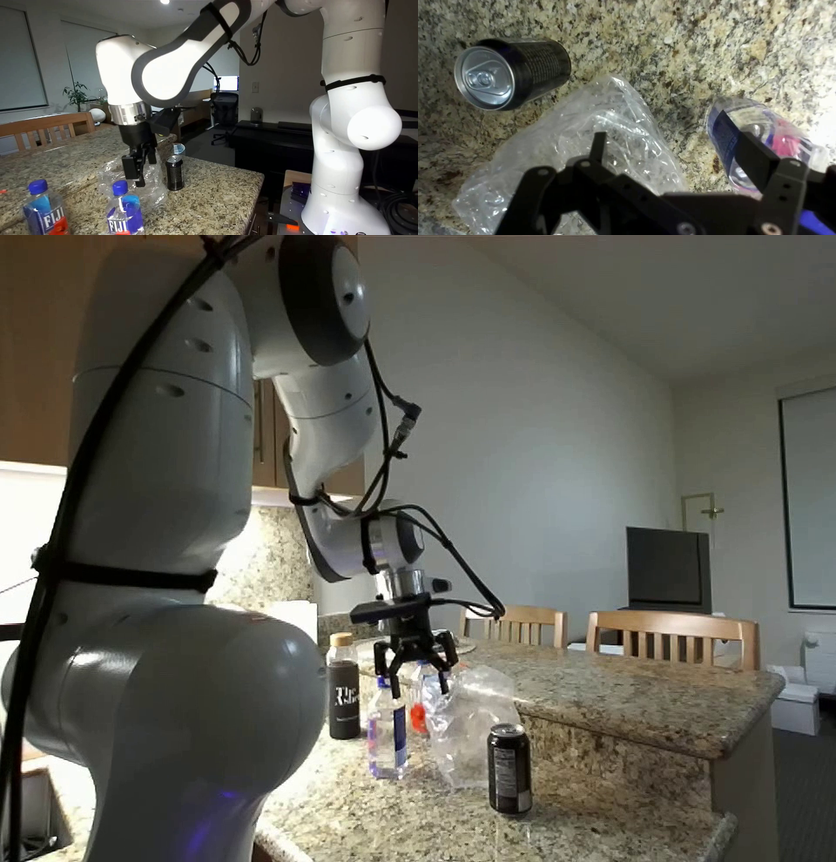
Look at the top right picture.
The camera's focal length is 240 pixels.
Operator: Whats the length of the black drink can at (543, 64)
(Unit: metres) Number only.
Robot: 0.12
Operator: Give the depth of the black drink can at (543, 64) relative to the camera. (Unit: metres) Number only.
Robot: 0.24
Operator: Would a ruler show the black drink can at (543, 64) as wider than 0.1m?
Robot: no
